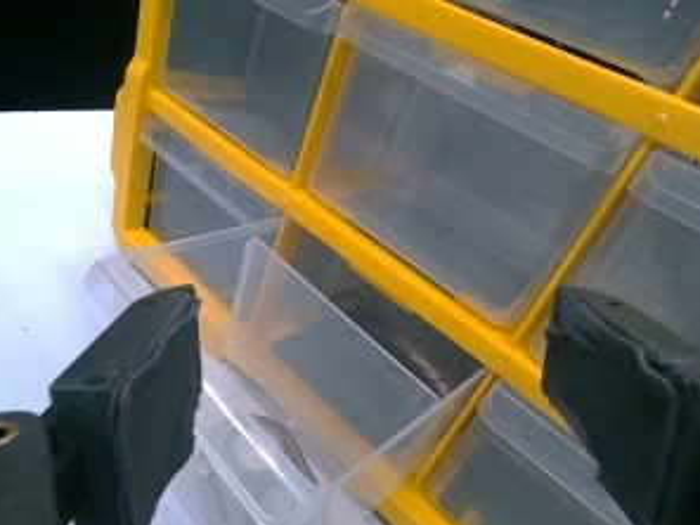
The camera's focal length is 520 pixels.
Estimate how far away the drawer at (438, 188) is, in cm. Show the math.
Physical span ≈ 8.0 cm
Opposite edges: (406, 259), (494, 68)
Span in pixels = √((494 - 406)² + (259 - 68)²) = 210 px
Distance from the camera = focal length · physical span / span in pixels = 520 · 8.0 / 210 = 19.8 cm
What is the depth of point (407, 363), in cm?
23.0
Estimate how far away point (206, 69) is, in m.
0.269
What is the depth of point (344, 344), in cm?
21.7
